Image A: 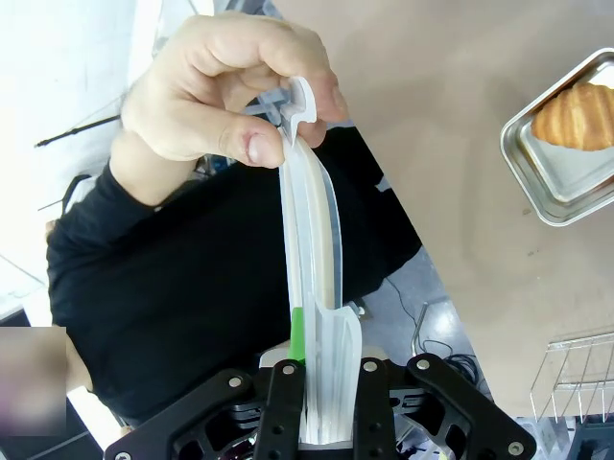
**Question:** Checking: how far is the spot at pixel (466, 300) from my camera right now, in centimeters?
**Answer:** 51.3 centimeters.

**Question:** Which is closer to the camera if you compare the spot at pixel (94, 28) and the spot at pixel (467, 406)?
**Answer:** The spot at pixel (467, 406).

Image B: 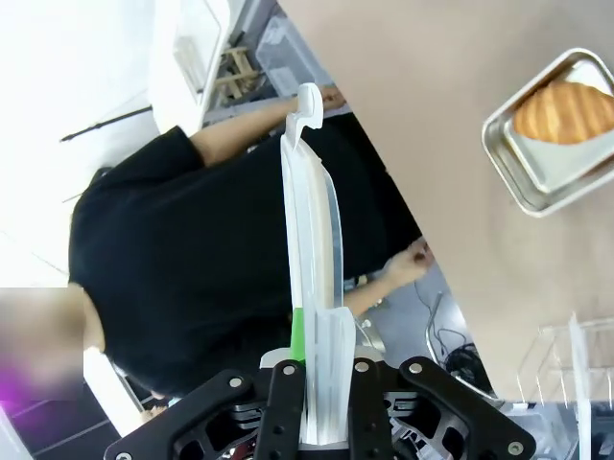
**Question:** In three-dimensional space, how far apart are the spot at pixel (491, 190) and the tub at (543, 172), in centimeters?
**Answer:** 8.8 centimeters.

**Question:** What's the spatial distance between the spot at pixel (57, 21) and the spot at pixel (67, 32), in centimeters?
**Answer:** 10.8 centimeters.

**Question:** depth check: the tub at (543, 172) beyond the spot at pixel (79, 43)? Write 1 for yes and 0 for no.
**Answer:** 0

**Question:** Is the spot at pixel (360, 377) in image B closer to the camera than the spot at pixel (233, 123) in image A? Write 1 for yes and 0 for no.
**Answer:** 1

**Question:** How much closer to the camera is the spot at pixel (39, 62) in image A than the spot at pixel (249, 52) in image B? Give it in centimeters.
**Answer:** 88.4 centimeters.

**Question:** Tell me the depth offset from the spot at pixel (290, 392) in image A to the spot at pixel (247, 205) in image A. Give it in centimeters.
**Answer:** 45.5 centimeters.

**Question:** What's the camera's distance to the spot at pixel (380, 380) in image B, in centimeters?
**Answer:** 9.9 centimeters.

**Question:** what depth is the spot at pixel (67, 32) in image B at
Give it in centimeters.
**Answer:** 132.3 centimeters.

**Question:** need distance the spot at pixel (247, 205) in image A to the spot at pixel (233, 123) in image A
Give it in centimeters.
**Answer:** 39.6 centimeters.

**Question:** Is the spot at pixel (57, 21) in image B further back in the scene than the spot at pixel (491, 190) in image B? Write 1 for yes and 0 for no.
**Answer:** 1

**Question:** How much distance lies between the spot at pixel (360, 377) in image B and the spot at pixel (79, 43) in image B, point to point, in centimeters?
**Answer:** 217.3 centimeters.

